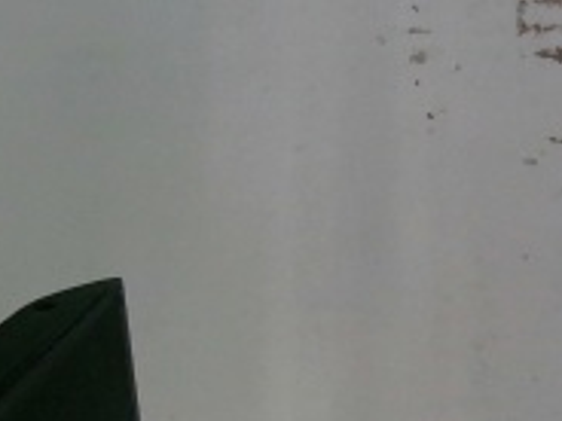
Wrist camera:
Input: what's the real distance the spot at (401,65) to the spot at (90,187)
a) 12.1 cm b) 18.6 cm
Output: a
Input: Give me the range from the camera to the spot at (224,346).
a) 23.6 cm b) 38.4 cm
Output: a
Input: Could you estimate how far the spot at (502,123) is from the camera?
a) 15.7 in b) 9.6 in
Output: b
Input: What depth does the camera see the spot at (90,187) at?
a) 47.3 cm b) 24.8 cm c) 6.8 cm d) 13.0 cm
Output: b
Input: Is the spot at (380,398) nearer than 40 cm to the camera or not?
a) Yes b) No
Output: a
